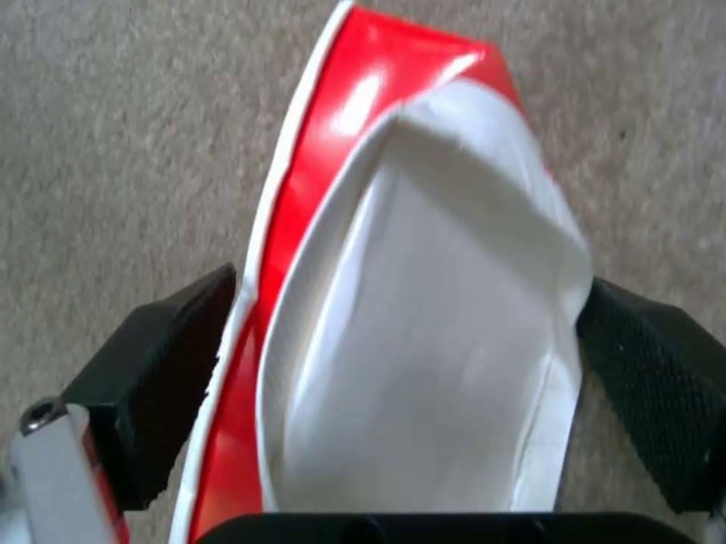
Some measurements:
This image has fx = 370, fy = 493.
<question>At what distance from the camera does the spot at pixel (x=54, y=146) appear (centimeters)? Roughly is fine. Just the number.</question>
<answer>18</answer>
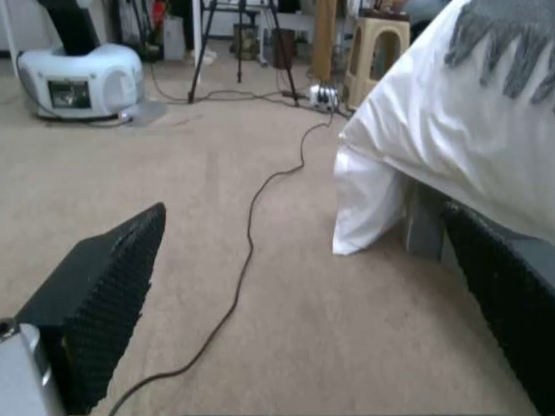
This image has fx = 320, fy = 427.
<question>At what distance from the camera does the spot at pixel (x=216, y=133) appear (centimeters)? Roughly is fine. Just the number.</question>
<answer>146</answer>
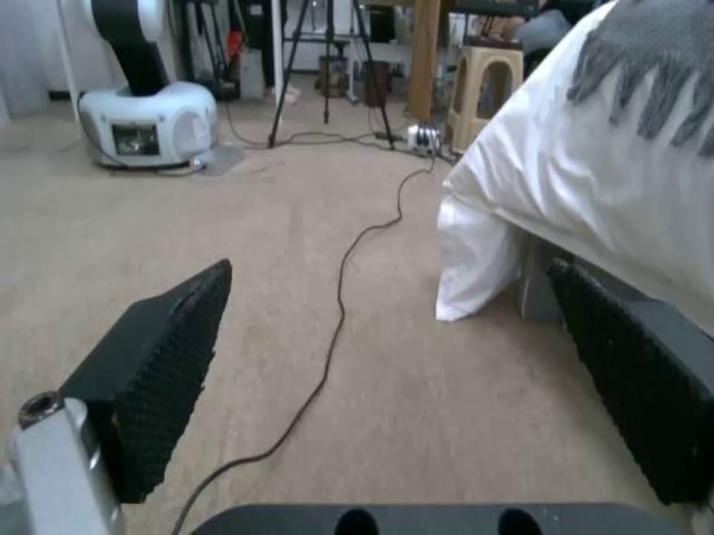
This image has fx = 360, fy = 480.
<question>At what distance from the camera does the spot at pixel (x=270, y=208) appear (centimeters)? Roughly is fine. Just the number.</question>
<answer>127</answer>
